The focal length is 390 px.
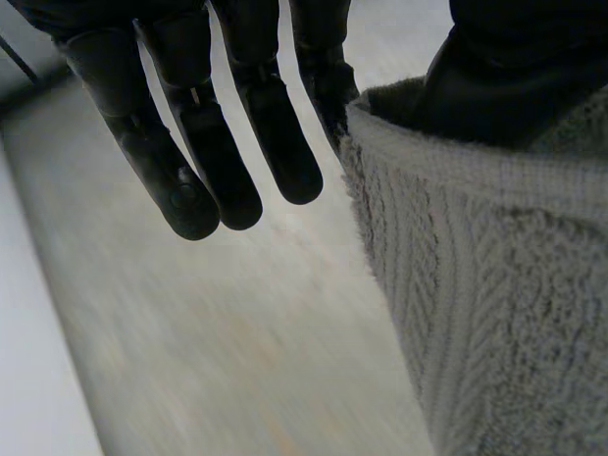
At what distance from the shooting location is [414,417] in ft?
1.624

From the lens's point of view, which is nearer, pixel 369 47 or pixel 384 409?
pixel 384 409

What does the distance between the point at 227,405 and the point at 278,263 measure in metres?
0.235

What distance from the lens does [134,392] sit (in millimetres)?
589

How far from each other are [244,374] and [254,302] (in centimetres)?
11.3

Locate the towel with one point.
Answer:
(498, 308)

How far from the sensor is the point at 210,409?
0.553 metres

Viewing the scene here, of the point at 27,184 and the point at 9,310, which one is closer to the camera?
the point at 9,310

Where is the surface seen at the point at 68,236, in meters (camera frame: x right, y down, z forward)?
(-0.480, 0.018, 0.777)

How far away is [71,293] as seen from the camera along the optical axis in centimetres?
70.7

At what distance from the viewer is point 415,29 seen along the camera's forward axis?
924 mm

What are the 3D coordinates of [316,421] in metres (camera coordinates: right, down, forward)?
(0.017, 0.261, 0.515)

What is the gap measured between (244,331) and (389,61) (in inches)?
26.70

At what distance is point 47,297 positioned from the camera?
698 mm

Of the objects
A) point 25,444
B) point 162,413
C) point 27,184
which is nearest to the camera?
point 25,444

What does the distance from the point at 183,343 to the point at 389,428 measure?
337mm

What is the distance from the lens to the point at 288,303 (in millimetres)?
617

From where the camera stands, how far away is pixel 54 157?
36.57 inches
